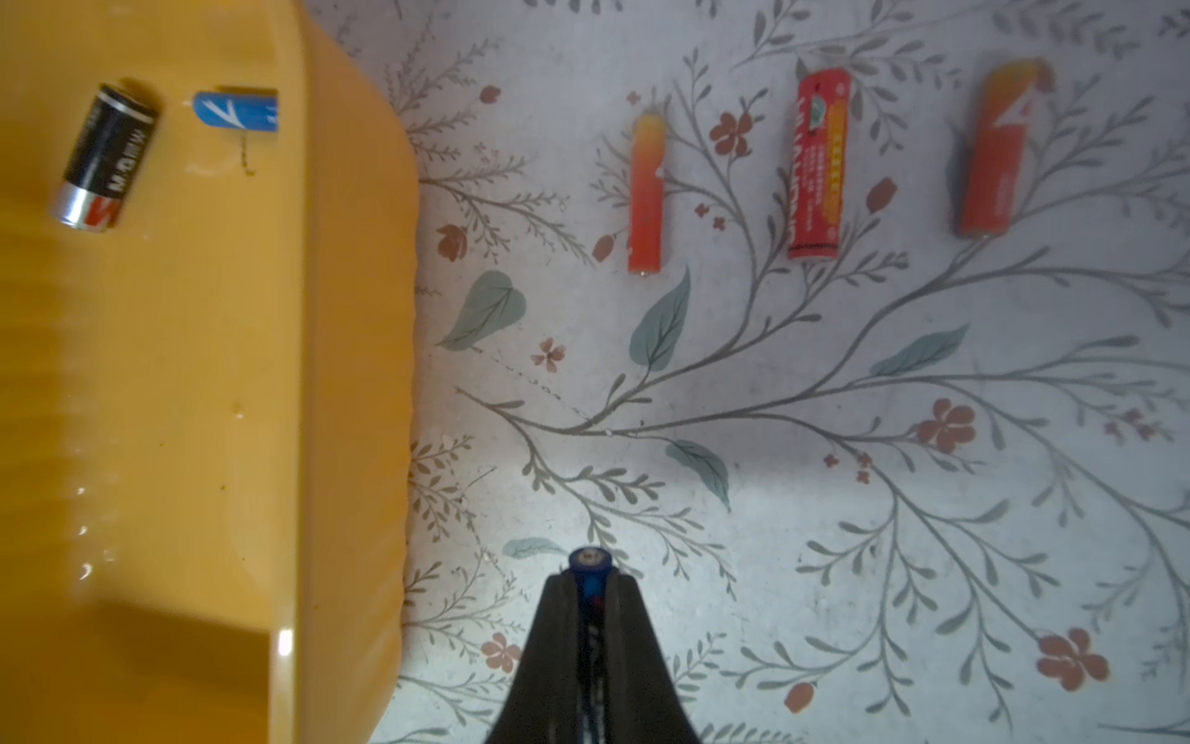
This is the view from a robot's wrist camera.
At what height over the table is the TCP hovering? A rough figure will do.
5 centimetres
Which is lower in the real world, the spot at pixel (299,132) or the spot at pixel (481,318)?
The spot at pixel (481,318)
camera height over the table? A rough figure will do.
14 centimetres
